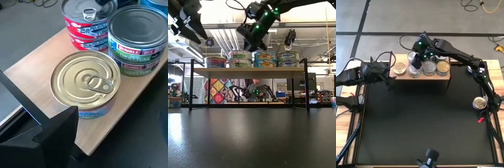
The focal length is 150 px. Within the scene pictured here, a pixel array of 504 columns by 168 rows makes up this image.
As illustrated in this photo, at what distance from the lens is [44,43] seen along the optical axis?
29.4cm

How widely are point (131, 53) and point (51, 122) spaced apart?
0.462 ft

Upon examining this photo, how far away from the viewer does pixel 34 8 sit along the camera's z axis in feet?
7.575

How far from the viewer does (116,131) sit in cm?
32.8

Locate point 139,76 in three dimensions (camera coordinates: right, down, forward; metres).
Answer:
(0.083, -0.012, 0.217)

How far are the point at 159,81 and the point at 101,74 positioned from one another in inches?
10.11

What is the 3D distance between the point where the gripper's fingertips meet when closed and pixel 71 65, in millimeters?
108

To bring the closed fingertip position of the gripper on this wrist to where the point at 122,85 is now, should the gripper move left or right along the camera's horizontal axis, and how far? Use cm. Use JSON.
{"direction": "right", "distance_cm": 3.1}

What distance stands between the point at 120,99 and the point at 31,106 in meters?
0.122

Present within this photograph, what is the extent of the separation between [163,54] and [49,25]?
2.034 meters

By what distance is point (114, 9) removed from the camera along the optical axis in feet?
0.694

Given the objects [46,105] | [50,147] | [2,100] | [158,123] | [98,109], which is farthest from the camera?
[2,100]

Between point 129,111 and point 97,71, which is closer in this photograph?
point 97,71

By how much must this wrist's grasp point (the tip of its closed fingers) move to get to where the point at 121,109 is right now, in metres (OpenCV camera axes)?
(0.025, 0.014, 0.090)

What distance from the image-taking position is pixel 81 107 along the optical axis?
16.5 cm

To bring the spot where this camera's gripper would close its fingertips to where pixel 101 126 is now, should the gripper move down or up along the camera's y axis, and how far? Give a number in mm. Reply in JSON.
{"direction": "down", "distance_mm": 34}

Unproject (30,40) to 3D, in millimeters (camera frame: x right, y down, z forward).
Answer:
(-646, -526, 1949)

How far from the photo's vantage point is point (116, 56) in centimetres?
20.4

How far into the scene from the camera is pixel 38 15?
220.7cm

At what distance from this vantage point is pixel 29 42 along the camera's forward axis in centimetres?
193.4

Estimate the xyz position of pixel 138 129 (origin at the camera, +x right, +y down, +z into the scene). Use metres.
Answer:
(0.120, 0.102, 0.320)

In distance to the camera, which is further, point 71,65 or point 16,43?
point 16,43

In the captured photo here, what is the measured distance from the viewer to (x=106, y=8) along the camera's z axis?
21.6cm

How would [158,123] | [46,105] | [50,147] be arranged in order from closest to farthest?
[50,147]
[46,105]
[158,123]

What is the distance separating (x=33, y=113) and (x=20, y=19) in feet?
7.713

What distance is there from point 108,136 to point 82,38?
0.212 m
